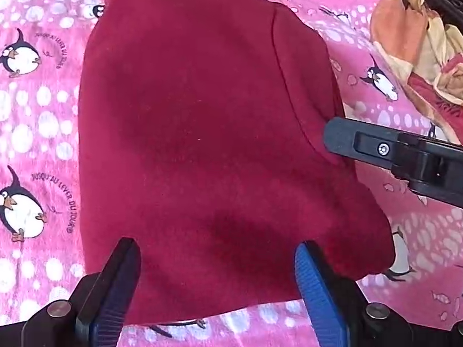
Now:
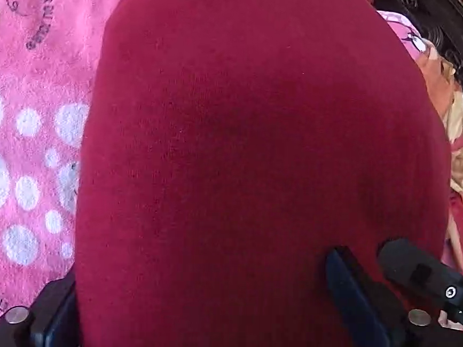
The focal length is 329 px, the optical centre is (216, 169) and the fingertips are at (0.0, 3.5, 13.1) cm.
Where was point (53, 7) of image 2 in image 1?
[66, 49]
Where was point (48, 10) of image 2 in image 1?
[64, 51]
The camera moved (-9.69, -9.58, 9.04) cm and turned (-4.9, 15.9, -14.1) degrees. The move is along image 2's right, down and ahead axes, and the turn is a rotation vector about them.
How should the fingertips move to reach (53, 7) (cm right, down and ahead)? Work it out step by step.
Same point in image 1: (66, 49)
Lens distortion: too large to triangulate
Depth by eye: about 11.3 cm
Right of the camera: about -6.8 cm
Down from the camera: about -6.7 cm
Offset = (right, down, depth) - fingertips = (-6.8, -6.7, 11.3) - (0.0, 3.5, 13.1) = (-6.8, -10.2, -1.8) cm
Between the fingers? no
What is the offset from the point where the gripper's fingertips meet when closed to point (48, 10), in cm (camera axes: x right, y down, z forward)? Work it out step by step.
Same point in image 1: (64, 51)
Lens distortion: too large to triangulate
Depth by eye: about 11.1 cm
Right of the camera: about -6.9 cm
Down from the camera: about -6.5 cm
Offset = (right, down, depth) - fingertips = (-6.9, -6.5, 11.1) - (0.0, 3.5, 13.1) = (-6.9, -10.0, -2.0) cm
Between the fingers? no
